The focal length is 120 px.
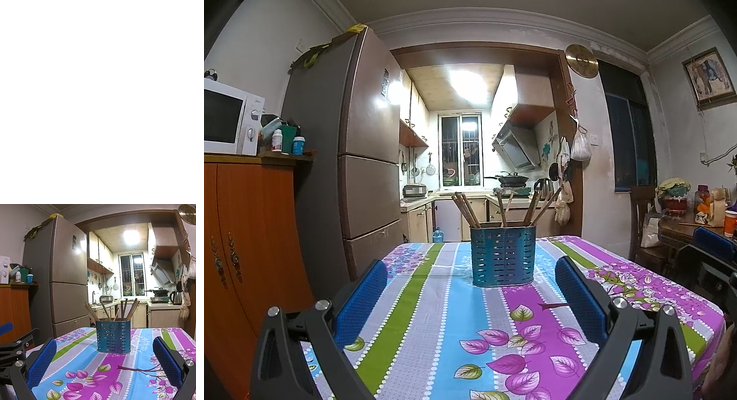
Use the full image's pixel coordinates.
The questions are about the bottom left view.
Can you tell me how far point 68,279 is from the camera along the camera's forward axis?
1.106 metres

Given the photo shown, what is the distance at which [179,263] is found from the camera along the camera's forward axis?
1.511 meters

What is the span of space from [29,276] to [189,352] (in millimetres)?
1210

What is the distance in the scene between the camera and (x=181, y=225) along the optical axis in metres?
1.022

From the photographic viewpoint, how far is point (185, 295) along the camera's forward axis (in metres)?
1.188

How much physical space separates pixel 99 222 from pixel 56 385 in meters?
1.897

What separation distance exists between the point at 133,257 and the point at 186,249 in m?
2.509

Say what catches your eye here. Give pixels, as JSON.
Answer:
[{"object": "chopsticks", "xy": [124, 308]}]

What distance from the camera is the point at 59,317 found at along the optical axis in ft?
3.248

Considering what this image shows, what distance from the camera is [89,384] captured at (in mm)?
270

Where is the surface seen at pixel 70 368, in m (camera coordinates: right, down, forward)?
(-0.094, 0.224, 0.356)

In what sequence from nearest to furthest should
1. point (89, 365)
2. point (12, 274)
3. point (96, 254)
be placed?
point (89, 365) → point (12, 274) → point (96, 254)

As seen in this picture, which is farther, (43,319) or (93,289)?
(93,289)

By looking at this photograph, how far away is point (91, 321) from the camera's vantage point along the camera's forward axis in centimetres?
186.0

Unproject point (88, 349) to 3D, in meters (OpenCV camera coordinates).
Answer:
(-0.044, 0.214, 0.513)

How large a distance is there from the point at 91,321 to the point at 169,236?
1799mm

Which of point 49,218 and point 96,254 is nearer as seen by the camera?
point 49,218

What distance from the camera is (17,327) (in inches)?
32.83
